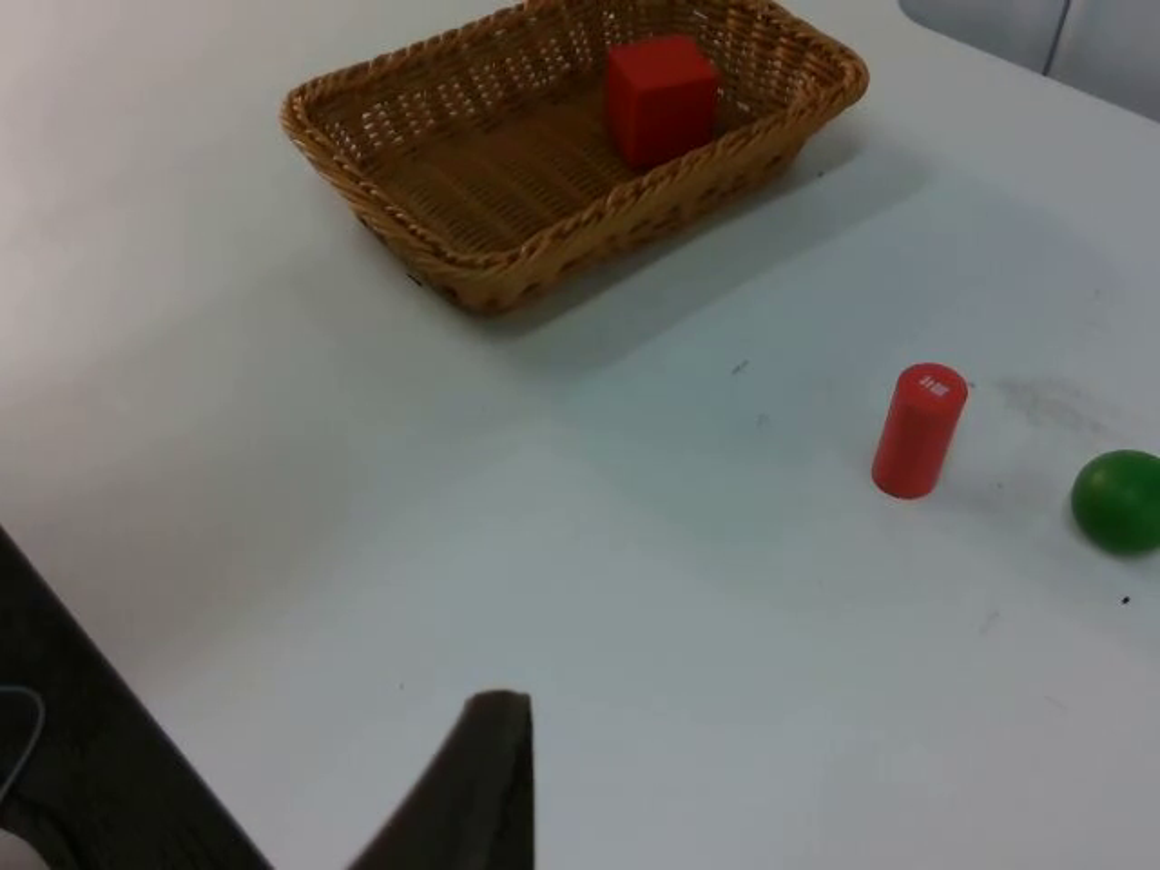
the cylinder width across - 2.8 cm
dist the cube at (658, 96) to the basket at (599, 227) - 10.9 cm
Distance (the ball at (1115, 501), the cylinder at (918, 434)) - 8.4 cm
